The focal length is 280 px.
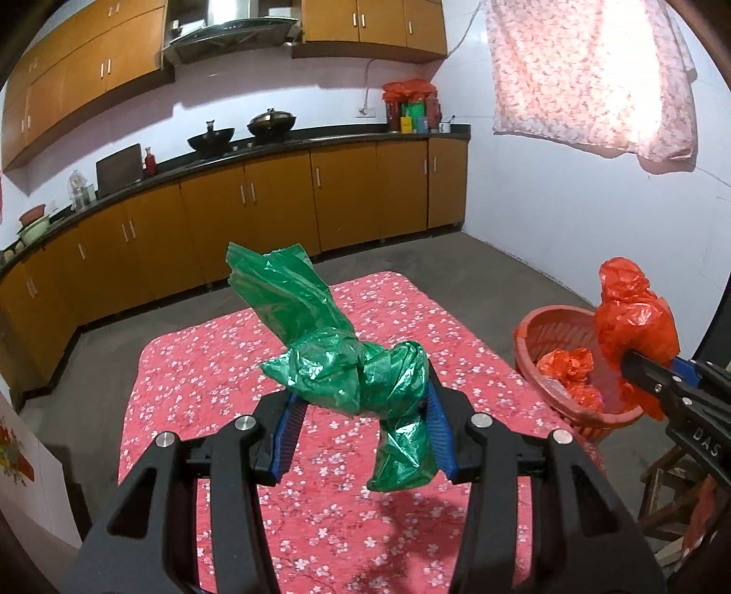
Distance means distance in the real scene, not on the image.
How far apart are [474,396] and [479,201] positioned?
1.913 meters

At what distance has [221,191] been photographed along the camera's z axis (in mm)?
1318

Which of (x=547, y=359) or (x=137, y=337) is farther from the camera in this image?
(x=137, y=337)

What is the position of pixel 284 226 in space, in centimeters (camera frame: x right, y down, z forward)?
(-47.5, -41.4, 157.7)

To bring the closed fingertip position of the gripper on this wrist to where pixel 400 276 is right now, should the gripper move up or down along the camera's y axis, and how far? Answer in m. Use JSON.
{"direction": "up", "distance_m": 0.076}

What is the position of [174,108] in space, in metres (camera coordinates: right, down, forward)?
(-1.338, -1.323, 1.291)

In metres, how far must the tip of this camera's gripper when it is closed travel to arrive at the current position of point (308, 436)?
0.203

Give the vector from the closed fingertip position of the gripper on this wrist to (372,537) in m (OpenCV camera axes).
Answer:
(0.007, 0.179, 0.052)

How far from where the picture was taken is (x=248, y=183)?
4.469 feet

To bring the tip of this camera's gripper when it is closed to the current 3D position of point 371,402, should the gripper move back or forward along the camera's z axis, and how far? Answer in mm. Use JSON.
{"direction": "back", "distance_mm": 40}

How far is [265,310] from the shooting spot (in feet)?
0.320

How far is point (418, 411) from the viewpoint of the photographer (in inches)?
3.95

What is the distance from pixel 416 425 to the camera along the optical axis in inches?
3.93

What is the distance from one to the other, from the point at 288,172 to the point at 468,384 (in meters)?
1.475

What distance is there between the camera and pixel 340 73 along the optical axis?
1.654 m

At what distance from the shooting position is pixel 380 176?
1.661 meters

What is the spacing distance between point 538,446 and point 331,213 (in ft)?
5.609

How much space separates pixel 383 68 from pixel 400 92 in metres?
0.334

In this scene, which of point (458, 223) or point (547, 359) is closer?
point (547, 359)

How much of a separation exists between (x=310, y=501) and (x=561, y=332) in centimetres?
52.5

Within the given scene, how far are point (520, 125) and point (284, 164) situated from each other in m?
1.420

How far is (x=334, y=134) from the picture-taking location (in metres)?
1.894

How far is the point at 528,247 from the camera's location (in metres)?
1.585

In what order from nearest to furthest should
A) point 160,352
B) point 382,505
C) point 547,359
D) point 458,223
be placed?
point 382,505 < point 160,352 < point 547,359 < point 458,223

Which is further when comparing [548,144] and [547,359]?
[548,144]

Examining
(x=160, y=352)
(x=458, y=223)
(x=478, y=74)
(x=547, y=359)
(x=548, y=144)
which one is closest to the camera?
(x=160, y=352)

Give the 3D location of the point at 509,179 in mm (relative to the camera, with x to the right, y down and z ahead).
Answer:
(940, -761, 1549)
